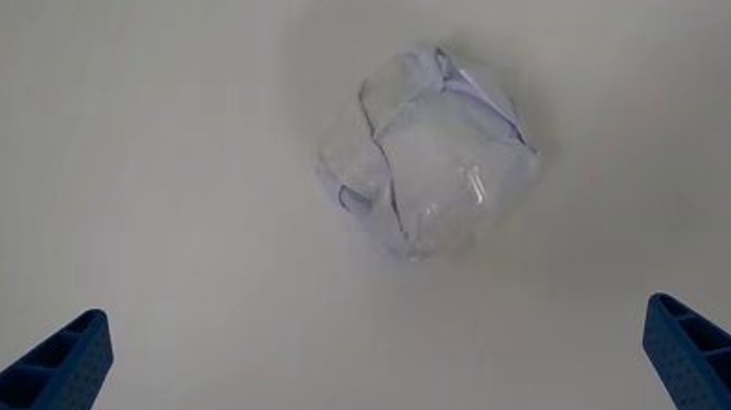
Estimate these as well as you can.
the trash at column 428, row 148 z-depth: 0.240 m
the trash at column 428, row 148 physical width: 0.072 m
